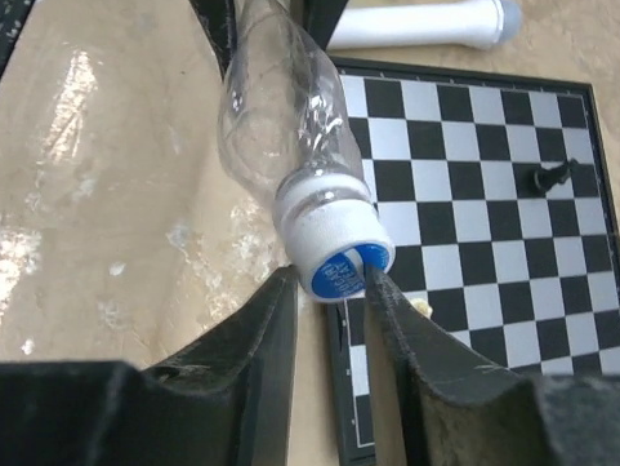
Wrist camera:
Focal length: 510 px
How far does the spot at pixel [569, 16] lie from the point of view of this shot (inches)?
approx. 21.2 inches
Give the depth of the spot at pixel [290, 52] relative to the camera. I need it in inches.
approx. 6.9 inches
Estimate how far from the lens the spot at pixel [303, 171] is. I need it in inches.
approx. 6.1 inches
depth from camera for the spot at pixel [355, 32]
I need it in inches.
approx. 16.2 inches
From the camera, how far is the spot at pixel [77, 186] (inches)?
approx. 13.8 inches
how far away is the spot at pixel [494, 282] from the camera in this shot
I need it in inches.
approx. 16.8 inches
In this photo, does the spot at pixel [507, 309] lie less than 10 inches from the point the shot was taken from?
no
